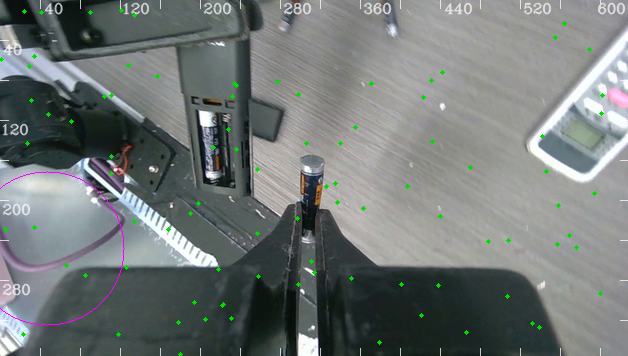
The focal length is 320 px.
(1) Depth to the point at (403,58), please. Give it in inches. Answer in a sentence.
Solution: The estimated depth of the point at (403,58) from the camera is 12.2 in.
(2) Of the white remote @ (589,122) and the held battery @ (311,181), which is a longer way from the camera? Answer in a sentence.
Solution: Of the white remote @ (589,122) and the held battery @ (311,181), the one farther from the camera is the white remote.
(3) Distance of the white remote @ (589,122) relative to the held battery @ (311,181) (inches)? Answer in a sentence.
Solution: The segment joining the held battery @ (311,181) and the white remote @ (589,122) has a length of 10.0 in.
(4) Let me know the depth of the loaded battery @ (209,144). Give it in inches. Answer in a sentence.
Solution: From the viewpoint of this photo, the loaded battery @ (209,144) is 7.2 in away.
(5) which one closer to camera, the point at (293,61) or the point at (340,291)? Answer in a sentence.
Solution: Weighing the point at (293,61) against the point at (340,291) for camera distance, the nearer is the point at (340,291).
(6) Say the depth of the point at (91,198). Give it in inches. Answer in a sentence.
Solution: Measured from the camera, the point at (91,198) is 18.8 in away.
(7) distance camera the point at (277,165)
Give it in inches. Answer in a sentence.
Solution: The camera sees the point at (277,165) at a depth of 14.5 in.
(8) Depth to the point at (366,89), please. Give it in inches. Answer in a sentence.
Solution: In this image, the depth of the point at (366,89) is roughly 12.8 in.
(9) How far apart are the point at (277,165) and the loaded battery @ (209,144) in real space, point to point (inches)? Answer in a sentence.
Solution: Measured point to point, the point at (277,165) and the loaded battery @ (209,144) are 7.4 in apart.
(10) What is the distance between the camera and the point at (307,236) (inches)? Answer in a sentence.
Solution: In camera coordinates, the point at (307,236) has a depth of 5.4 in.
